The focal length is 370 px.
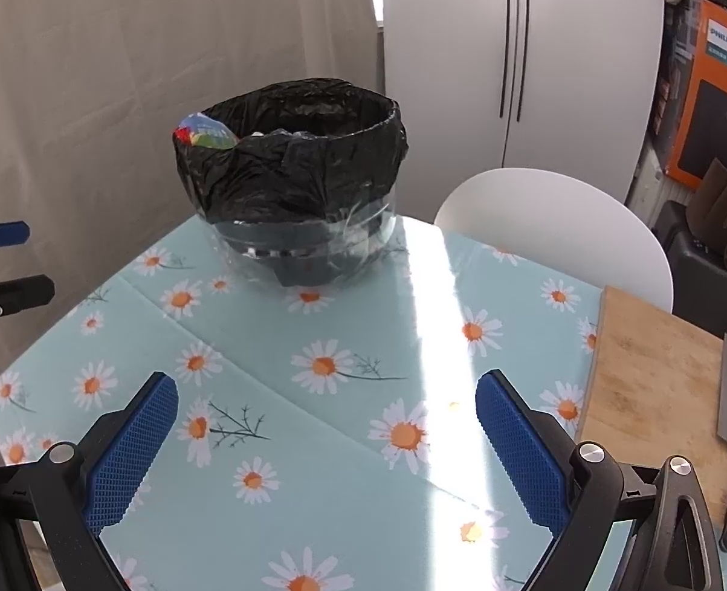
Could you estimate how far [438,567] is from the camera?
0.221 meters

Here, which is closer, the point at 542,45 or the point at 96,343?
the point at 96,343

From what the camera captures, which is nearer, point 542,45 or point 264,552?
point 264,552

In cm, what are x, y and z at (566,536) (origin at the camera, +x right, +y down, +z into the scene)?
(3.9, 4.5, 5.1)

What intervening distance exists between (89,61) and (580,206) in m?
0.830

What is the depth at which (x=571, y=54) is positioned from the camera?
858mm

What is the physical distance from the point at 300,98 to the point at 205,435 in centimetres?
42.1

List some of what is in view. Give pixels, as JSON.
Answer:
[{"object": "wooden cutting board", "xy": [648, 370]}]

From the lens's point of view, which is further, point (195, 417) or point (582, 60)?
point (582, 60)

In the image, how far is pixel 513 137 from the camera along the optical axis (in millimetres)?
1168

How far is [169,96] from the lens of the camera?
0.594 metres

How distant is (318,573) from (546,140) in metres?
1.333

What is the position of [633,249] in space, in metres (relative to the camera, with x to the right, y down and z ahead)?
(0.376, -0.054, 0.413)

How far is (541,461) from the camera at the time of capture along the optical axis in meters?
0.076

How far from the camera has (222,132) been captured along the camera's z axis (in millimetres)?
334

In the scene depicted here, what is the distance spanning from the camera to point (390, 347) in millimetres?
368

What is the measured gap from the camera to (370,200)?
1.108 feet

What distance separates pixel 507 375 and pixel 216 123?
1.264ft
